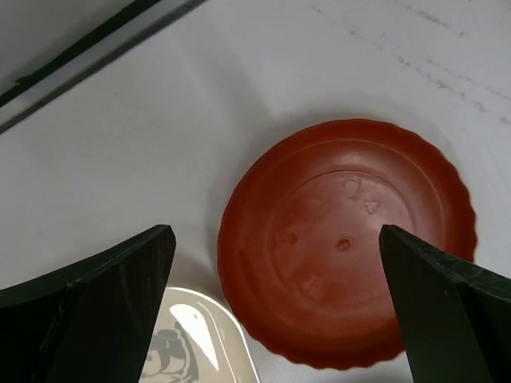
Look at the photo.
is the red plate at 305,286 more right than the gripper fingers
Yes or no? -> yes
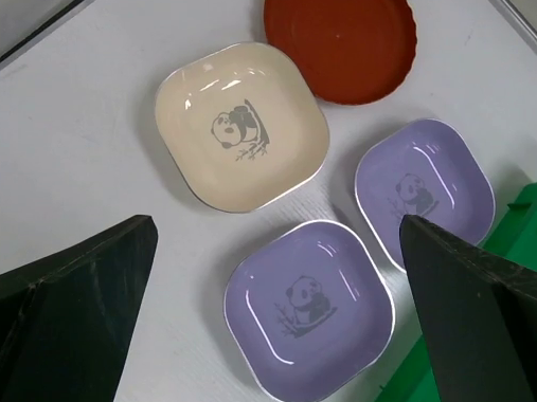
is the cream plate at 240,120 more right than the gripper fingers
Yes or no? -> no
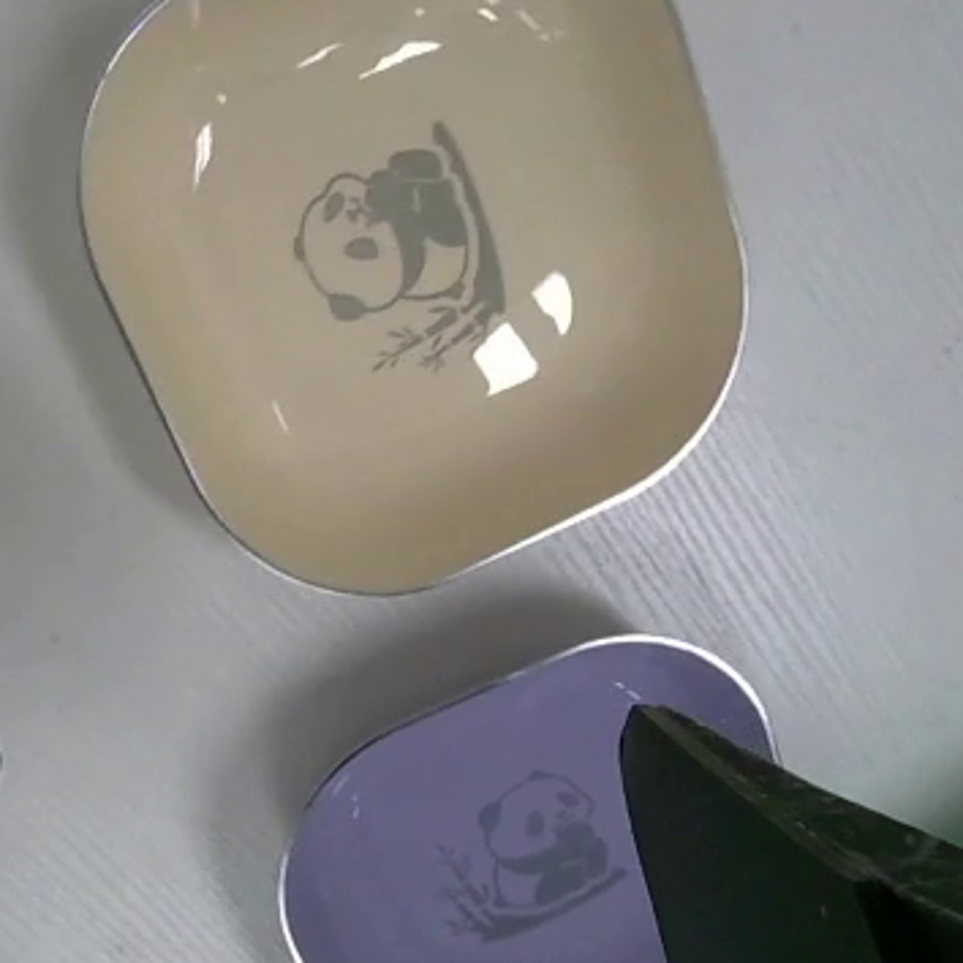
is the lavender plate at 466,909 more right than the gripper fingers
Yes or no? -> yes
